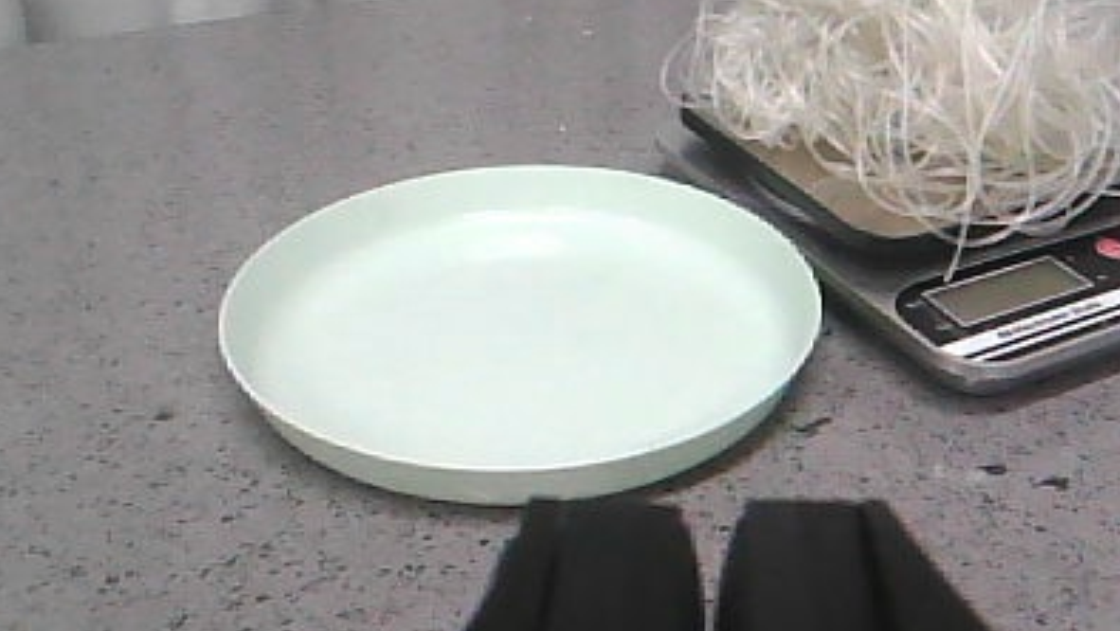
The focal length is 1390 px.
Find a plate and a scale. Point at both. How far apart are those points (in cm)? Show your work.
Plate: at (496, 336), depth ≈ 44.9 cm
Scale: at (1033, 305), depth ≈ 44.1 cm
Difference in the image plane ≈ 17.2 cm
Depth difference = 44.9 - 44.1 = 0.8 cm
Straight-line distance = √(difference in the image plane² + depth difference²) = √(17.2² + 0.8²) = 17.2 cm
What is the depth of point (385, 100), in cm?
63.2
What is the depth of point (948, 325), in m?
0.431
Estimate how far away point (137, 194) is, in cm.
53.7
